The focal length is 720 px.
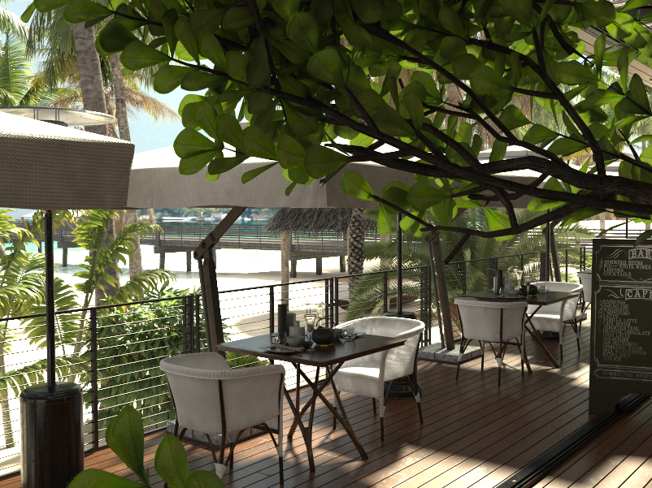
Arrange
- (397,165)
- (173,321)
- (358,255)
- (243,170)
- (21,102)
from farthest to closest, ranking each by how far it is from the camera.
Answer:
(21,102)
(358,255)
(173,321)
(243,170)
(397,165)

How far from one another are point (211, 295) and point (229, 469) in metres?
1.33

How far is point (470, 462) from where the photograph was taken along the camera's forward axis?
4.68m

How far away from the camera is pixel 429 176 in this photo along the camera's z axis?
43 centimetres

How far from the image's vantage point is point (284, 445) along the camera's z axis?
5.06 m

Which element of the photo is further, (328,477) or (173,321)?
(173,321)

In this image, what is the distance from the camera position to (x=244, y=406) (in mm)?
4054

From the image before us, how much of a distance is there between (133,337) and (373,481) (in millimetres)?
7360

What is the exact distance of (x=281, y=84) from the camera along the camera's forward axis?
0.39 meters

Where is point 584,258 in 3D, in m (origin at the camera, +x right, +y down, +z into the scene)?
(4.47, 0.25, 12.40)

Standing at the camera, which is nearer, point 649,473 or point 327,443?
point 649,473

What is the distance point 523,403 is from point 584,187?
6.11 m

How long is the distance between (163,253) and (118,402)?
37.2 meters

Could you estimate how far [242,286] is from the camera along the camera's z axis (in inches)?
1401

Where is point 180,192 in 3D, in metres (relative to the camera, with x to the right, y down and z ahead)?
(-0.76, -0.27, 3.79)

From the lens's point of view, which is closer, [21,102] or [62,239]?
[21,102]

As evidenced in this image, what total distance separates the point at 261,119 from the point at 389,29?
110 mm

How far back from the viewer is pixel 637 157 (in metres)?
0.46

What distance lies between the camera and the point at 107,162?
234 cm

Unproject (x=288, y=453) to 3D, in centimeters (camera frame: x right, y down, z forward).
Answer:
(-25, 141, 489)

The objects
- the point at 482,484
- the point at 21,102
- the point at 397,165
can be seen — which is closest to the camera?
the point at 397,165

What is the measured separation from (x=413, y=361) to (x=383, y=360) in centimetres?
40

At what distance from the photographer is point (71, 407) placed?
375 centimetres
